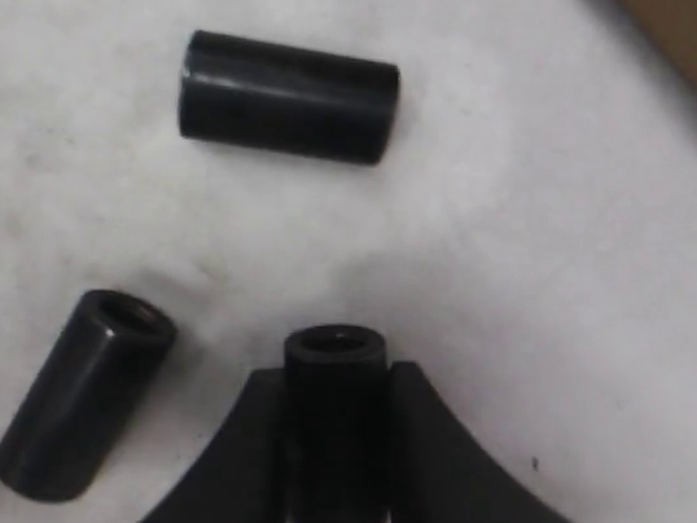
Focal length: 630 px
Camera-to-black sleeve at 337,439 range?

4.0 in.

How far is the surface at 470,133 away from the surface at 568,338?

1.7 in.

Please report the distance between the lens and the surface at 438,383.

4.9 in.

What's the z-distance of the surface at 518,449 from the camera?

5.2 in.

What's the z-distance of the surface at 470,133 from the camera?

4.4 in.

